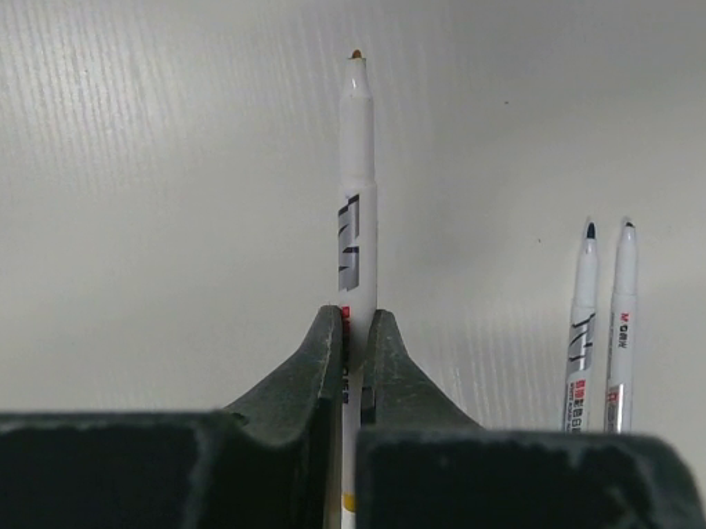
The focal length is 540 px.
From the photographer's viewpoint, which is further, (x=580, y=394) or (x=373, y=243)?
(x=580, y=394)

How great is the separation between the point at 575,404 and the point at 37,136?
0.250 m

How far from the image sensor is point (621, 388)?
0.235 m

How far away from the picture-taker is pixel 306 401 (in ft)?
0.279

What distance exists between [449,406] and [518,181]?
16.2cm

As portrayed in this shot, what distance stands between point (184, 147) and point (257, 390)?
153 millimetres

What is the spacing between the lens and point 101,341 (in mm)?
227

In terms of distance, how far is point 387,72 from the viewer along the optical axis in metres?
0.218

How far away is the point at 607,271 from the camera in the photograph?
229mm

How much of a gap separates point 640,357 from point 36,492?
25.2 centimetres

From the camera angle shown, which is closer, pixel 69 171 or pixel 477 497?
pixel 477 497

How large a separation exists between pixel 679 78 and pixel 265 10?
17.6 cm

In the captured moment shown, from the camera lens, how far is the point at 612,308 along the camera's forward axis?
0.755 feet

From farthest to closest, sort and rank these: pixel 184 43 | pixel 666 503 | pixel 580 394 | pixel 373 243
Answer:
pixel 580 394, pixel 184 43, pixel 373 243, pixel 666 503

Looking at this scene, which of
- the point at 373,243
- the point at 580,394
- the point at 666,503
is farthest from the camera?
the point at 580,394

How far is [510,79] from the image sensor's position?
22.0 cm

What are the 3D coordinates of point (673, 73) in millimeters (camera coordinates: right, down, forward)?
(138, -82, 221)

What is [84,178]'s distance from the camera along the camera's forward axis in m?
0.219

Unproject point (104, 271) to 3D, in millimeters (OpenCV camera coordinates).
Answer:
(-100, 3, 224)

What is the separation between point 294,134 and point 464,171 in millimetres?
72

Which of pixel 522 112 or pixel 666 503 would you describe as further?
pixel 522 112

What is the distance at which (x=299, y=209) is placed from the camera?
0.223m

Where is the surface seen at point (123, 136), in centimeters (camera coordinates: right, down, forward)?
(-9.0, -5.1, 21.8)
